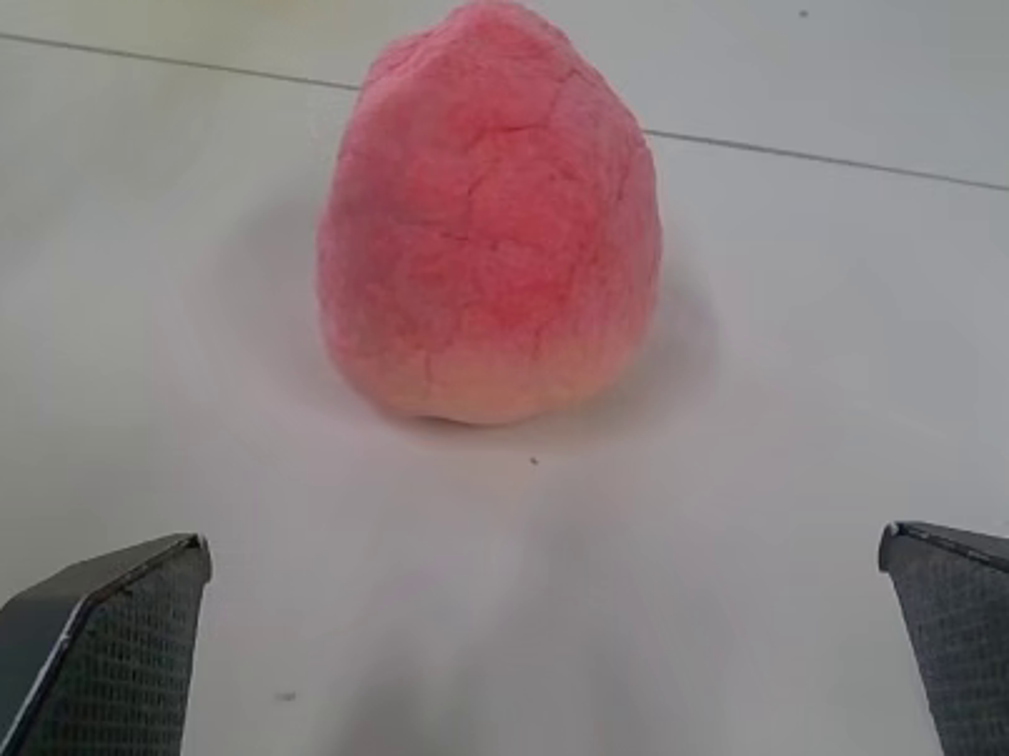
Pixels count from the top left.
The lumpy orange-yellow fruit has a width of 53 mm.
